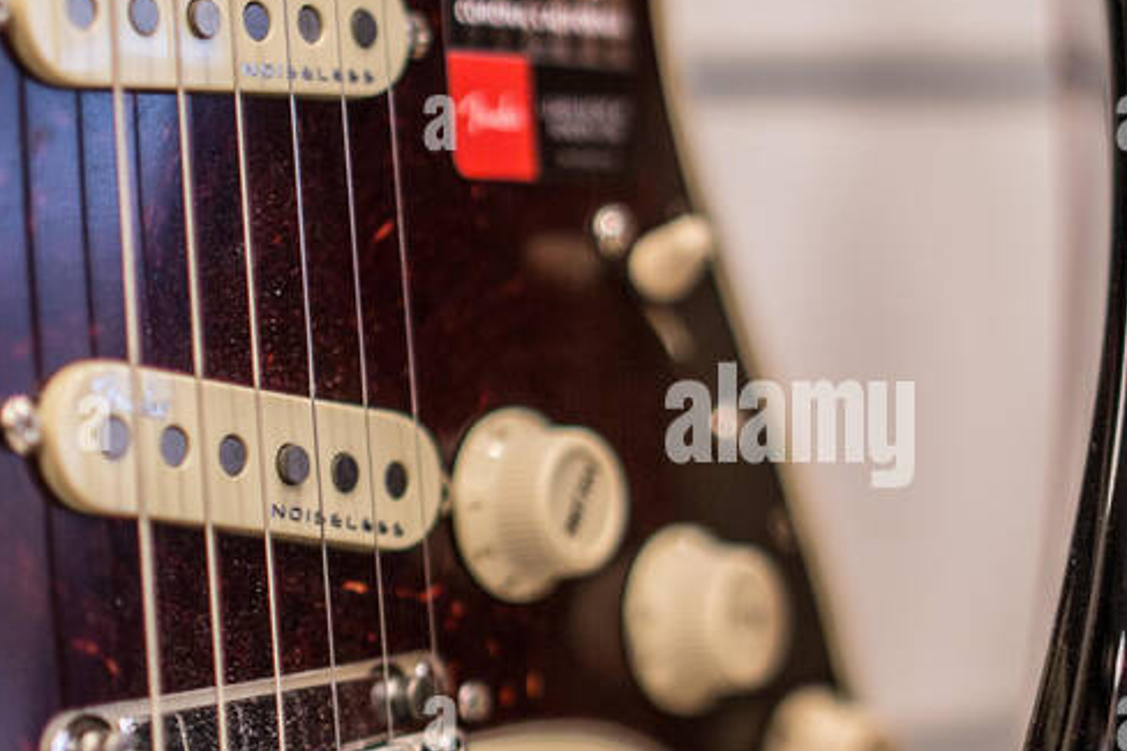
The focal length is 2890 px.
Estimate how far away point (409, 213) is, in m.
0.452
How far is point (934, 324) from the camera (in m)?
0.581
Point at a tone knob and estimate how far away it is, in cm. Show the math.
Position in the image: (536, 502)
Edge pixels: (527, 410), (539, 597)
Span in the image = √((539 - 527)² + (597 - 410)²) = 187 px
Real span ≈ 3.0 cm
Distance from the camera = focal length × real span / span in the image = 2890 × 3.0 / 187 = 46.4 cm
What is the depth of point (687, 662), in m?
0.479
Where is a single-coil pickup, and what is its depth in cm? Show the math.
Position in the image: (202, 19)
Edge pixels: (8, 1), (412, 38)
Span in the image = √((412 - 8)² + (38 - 1)²) = 406 px
Real span ≈ 5.9 cm
Distance from the camera = focal length × real span / span in the image = 2890 × 5.9 / 406 = 42.0 cm
